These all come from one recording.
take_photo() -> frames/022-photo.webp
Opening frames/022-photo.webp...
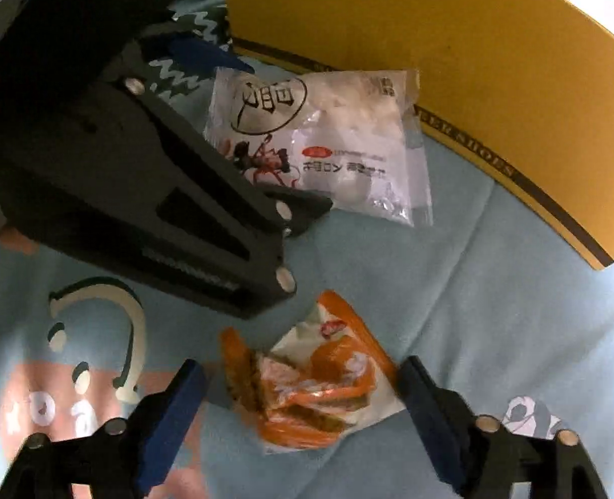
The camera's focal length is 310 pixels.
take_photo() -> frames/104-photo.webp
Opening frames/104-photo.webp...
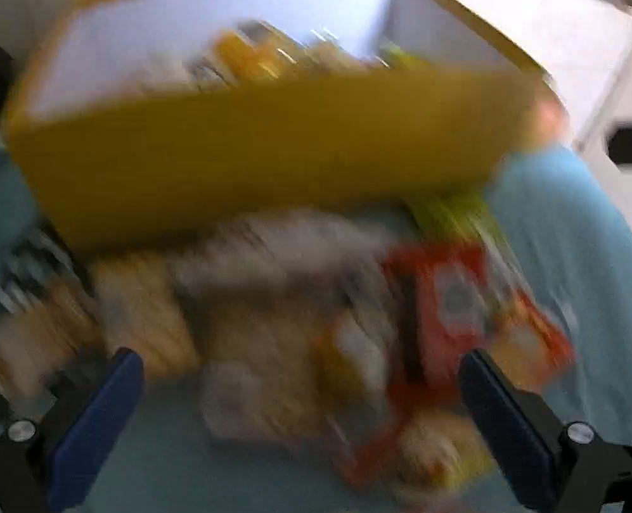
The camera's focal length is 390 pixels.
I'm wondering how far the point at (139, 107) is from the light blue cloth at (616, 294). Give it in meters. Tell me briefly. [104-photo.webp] approx 0.337 meters
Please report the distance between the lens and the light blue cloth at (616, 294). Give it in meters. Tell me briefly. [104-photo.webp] 0.238 meters.
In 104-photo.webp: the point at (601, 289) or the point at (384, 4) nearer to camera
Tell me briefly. It's the point at (601, 289).
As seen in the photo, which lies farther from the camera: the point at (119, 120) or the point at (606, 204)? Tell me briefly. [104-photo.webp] The farther one is the point at (606, 204).
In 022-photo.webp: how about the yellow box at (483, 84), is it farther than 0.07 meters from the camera yes
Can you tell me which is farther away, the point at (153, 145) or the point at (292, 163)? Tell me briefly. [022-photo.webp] The point at (292, 163).
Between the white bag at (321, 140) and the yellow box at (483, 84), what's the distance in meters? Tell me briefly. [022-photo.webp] Best guess: 0.085 meters.
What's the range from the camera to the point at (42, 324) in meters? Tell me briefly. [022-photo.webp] Its depth is about 0.114 meters.
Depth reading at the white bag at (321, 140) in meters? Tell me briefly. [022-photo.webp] That's 0.124 meters.
